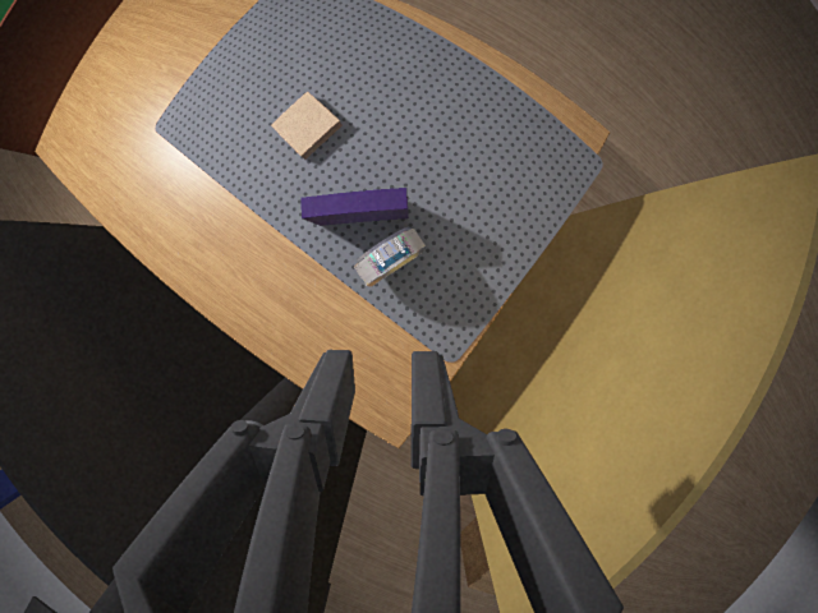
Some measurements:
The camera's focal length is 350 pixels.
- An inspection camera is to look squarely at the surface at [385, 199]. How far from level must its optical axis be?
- 90°
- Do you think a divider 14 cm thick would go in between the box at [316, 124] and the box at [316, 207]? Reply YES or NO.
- NO
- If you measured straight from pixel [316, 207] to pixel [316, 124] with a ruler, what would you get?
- 14 cm
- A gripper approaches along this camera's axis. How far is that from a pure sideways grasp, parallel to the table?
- 83°
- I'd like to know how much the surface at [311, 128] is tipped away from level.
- 0°
